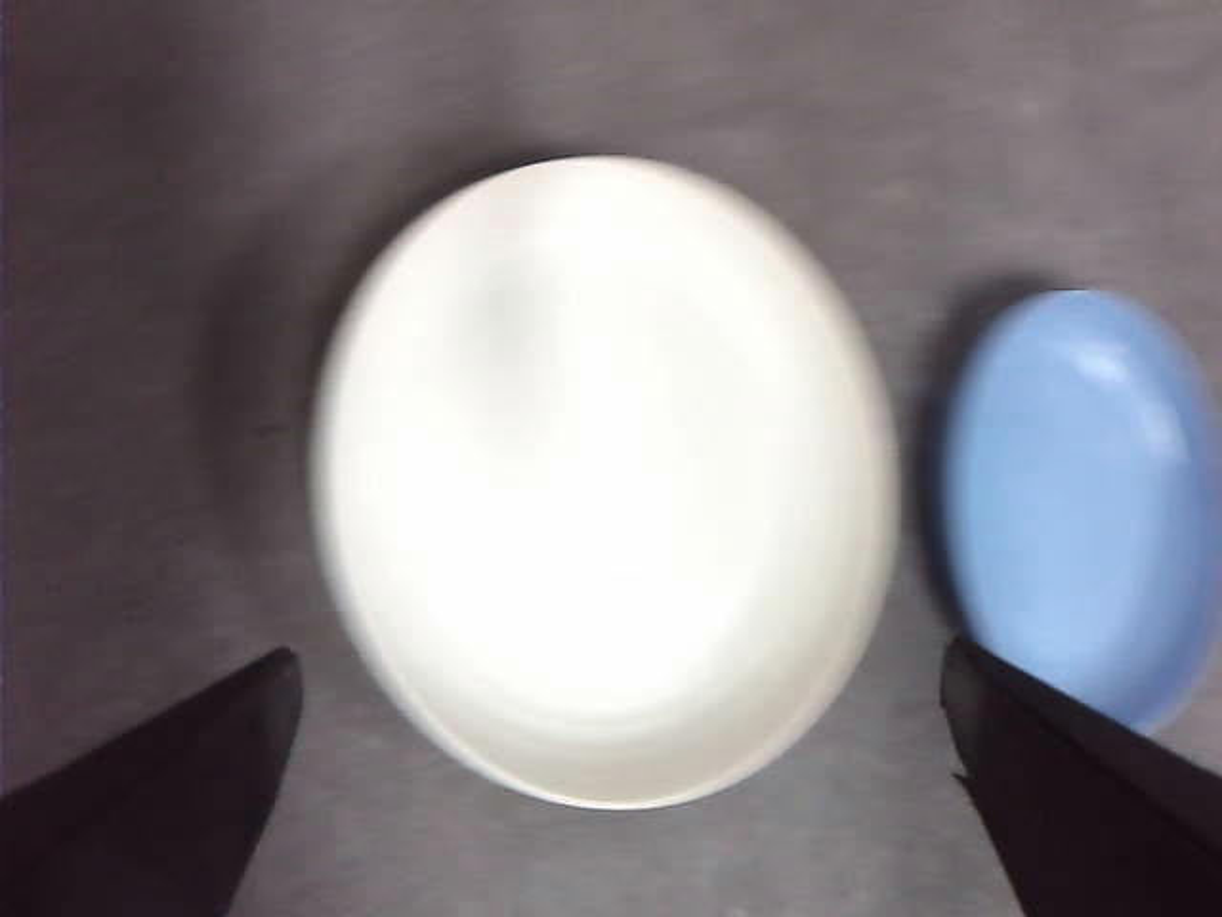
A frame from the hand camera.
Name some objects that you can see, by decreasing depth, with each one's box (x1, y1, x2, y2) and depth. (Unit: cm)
1. blue bowl: [941, 290, 1222, 732]; 40.9 cm
2. white bowl: [311, 157, 897, 808]; 29.2 cm

